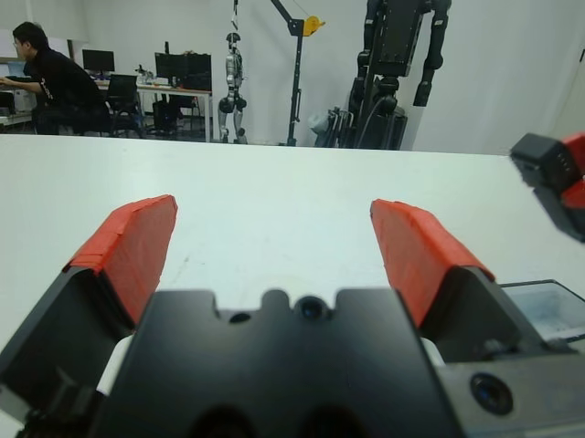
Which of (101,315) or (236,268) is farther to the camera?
(236,268)

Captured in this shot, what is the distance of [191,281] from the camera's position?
0.662 ft

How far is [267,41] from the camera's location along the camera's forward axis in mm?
2634

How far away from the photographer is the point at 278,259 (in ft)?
0.769

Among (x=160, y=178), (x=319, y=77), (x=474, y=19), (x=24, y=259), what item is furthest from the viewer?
(x=319, y=77)

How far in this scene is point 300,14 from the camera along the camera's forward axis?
8.301 feet

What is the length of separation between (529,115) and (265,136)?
2305 millimetres

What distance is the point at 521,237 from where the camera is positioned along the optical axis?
0.305m

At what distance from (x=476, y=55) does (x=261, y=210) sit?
2623 millimetres

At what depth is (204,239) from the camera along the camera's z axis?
25.7cm

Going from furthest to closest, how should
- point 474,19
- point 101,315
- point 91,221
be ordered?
1. point 474,19
2. point 91,221
3. point 101,315

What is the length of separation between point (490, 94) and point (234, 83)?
2.048m

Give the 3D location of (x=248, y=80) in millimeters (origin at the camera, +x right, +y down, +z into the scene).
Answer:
(-276, -1530, 2822)

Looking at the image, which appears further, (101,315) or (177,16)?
(177,16)

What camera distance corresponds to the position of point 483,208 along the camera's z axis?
380 mm

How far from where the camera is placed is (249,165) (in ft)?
1.669

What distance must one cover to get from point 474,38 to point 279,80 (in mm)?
1630

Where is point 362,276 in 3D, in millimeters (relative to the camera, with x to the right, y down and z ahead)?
(71, 38, 223)

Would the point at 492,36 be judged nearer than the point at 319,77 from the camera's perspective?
Yes

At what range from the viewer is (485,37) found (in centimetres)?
196.9

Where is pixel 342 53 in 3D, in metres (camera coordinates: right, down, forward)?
(0.643, -1.688, 2.625)

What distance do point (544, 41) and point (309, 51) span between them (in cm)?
183.5

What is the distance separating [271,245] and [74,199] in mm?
244
